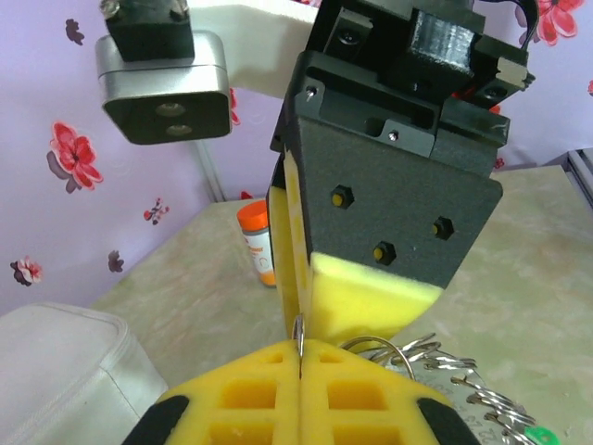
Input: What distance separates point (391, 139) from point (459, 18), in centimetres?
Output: 3.4cm
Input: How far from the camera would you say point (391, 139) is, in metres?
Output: 0.102m
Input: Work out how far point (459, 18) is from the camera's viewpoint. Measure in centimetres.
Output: 9.3cm
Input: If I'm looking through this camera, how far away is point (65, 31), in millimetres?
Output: 619mm
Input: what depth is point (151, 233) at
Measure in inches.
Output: 29.5in
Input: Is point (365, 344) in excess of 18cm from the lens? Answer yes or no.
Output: No
